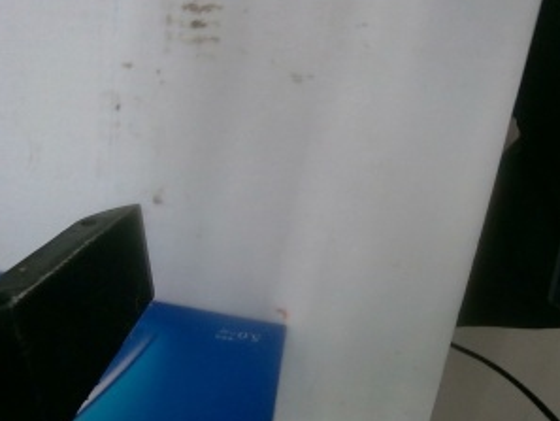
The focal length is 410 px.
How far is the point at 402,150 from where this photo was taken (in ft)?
1.00

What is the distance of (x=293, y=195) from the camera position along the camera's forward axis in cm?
31.9

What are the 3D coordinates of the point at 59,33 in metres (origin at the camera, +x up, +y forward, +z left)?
(0.130, 0.308, 0.160)

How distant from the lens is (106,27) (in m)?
0.30

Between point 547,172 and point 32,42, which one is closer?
point 32,42

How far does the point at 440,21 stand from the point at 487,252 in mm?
263

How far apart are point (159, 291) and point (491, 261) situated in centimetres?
34.3

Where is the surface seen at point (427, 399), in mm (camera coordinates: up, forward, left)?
(-164, 348, -128)

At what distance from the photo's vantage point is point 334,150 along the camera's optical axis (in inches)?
12.13

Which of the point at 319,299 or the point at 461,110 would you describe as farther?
the point at 319,299

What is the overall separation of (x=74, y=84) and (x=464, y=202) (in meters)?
0.31

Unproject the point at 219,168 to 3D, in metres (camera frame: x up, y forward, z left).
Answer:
(0.032, 0.319, 0.046)

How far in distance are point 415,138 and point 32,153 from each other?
0.30 m

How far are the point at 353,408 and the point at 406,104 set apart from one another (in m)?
0.26

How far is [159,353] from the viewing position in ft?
0.94

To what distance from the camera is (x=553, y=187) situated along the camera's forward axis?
0.42m

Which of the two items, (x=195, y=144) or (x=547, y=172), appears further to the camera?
(x=547, y=172)

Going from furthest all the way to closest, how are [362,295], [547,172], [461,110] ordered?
[547,172]
[362,295]
[461,110]

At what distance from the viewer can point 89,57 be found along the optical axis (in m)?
0.31

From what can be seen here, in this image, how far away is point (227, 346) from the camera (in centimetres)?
30.5

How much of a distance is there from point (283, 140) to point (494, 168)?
16.3cm

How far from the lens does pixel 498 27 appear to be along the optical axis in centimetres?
27.9

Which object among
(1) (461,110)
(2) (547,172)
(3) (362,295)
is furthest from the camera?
(2) (547,172)
